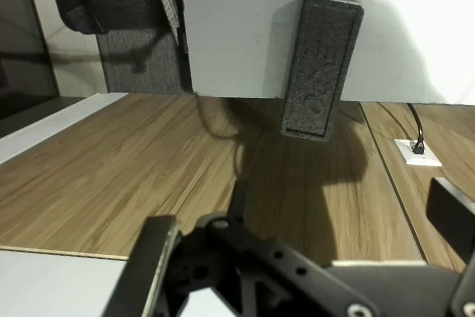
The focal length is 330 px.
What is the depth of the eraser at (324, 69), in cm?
30.6
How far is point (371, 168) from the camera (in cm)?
79.6
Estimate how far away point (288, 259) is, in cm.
8.9
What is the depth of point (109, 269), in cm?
49.7
